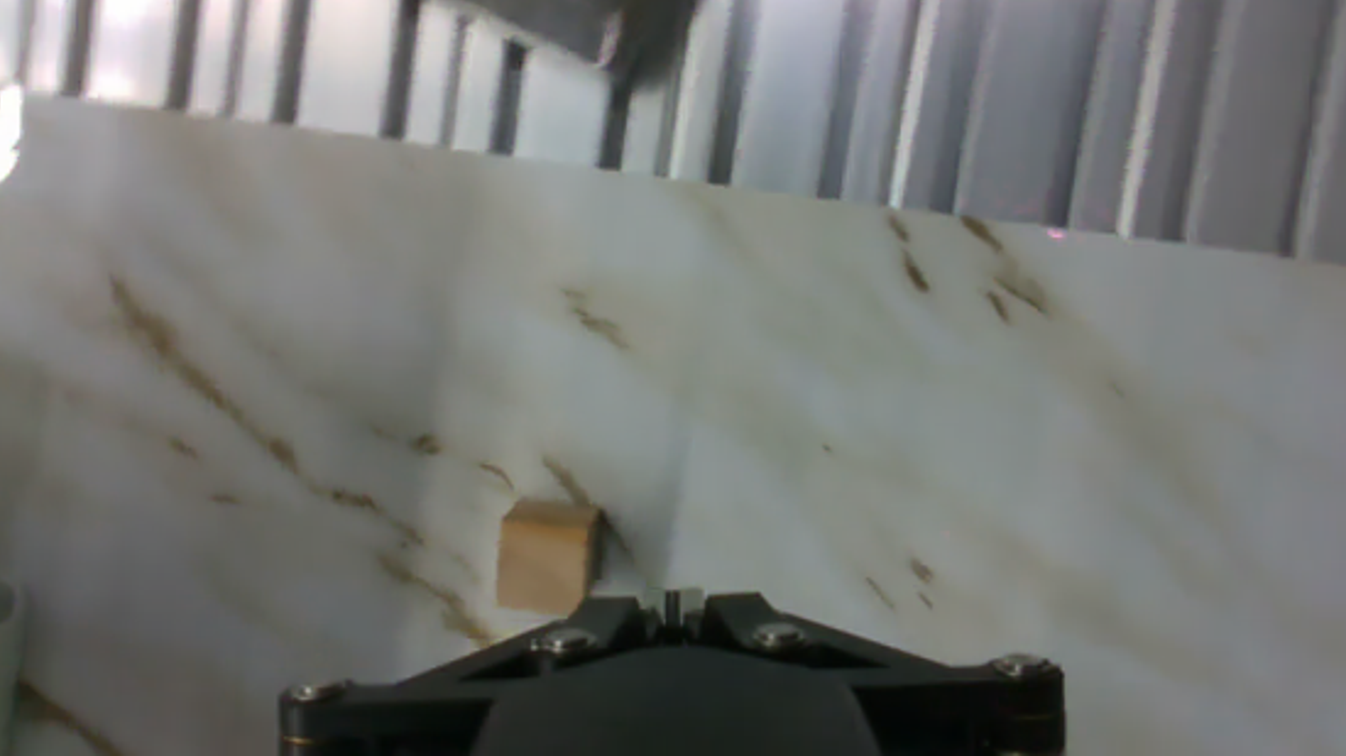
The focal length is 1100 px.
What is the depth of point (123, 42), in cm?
40.5
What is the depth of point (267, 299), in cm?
40.5
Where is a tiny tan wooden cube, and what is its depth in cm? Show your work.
Location: (546, 576)
Opposite edges: (542, 610), (554, 503)
Size in pixels = √((554 − 542)² + (610 − 503)²) = 108 px
True size ≈ 3.7 cm
Depth = focal length × true size / size in pixels = 1100 × 3.7 / 108 = 37.7 cm
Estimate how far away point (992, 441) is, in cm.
39.5
